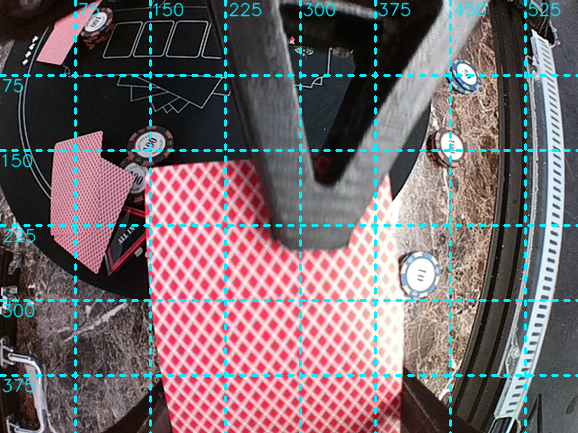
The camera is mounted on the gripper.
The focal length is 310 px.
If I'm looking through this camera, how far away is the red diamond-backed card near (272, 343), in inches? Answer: 2.8
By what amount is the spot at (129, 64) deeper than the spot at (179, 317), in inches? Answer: 7.0
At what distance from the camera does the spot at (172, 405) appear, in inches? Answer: 2.7
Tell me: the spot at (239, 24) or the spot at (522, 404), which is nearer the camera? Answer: spot at (239, 24)
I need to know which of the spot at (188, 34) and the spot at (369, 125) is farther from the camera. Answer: spot at (188, 34)
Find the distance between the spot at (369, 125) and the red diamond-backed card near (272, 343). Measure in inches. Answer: 2.1
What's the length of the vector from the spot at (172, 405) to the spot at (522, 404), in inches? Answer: 16.0
